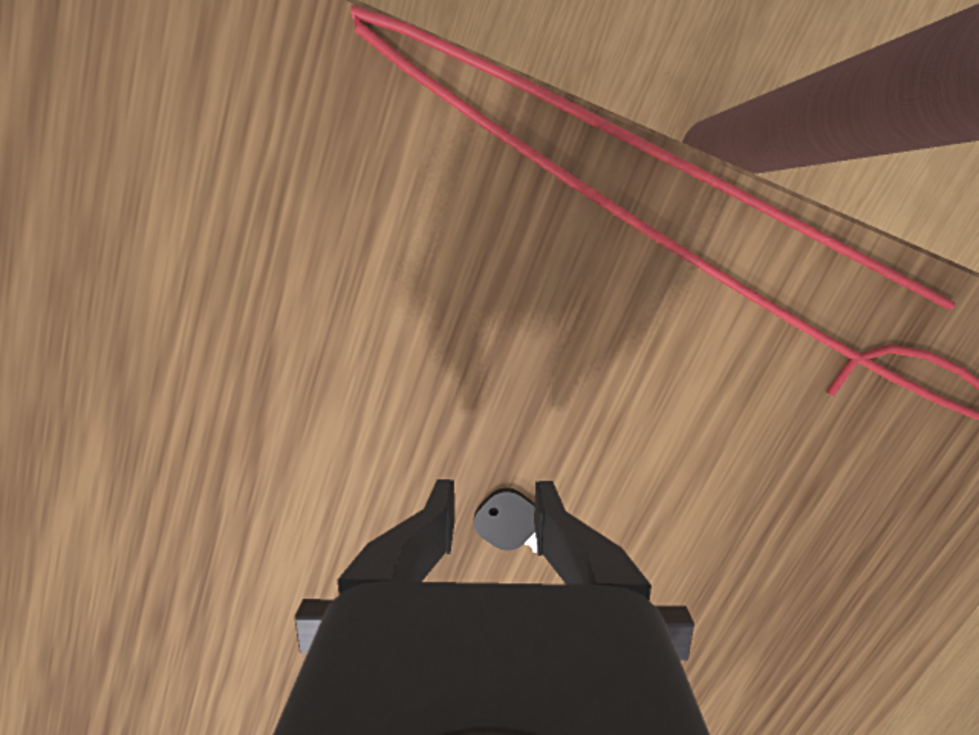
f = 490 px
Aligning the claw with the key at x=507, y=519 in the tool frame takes zero inches to the right and one inch down.
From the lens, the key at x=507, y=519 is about eight inches away.
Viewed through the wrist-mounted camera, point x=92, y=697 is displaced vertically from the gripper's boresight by five inches down.
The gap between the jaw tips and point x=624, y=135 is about five inches.
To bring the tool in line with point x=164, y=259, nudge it left.
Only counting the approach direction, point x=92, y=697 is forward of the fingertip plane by one inch.
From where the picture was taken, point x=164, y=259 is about seven inches away.
